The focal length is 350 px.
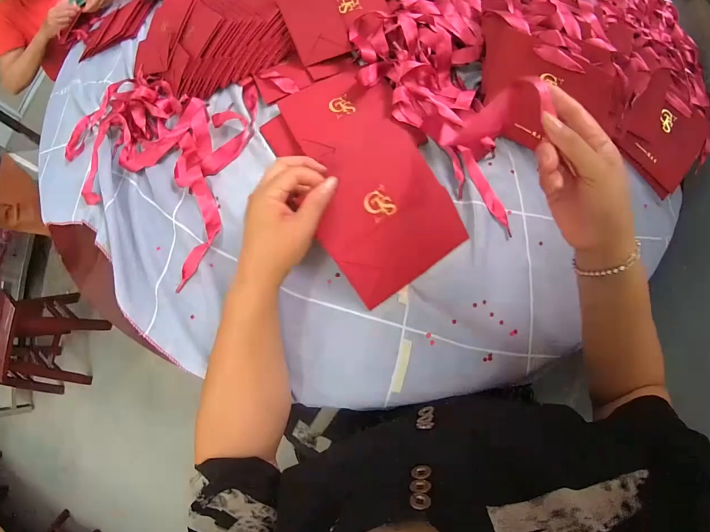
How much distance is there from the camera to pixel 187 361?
37.1 centimetres

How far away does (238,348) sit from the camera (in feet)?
0.995

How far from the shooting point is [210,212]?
396mm

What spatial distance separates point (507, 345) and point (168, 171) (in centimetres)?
47.8

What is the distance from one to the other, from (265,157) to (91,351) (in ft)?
4.786

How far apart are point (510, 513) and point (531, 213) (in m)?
0.337

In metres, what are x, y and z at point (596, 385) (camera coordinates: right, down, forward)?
(0.260, 0.123, 0.287)

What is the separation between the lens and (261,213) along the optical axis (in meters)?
0.307

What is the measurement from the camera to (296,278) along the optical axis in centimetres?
37.8

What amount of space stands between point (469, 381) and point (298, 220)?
24.7 centimetres

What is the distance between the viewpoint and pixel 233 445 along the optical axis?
281 mm

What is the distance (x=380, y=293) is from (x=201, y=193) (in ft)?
0.811

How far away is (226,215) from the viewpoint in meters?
0.396

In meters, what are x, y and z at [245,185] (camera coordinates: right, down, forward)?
(-0.135, -0.101, 0.405)

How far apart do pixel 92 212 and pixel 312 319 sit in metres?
0.373

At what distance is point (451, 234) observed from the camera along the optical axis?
1.217 feet

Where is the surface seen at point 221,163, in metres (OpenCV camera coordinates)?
(-0.167, -0.132, 0.401)

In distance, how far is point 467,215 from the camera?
14.98 inches
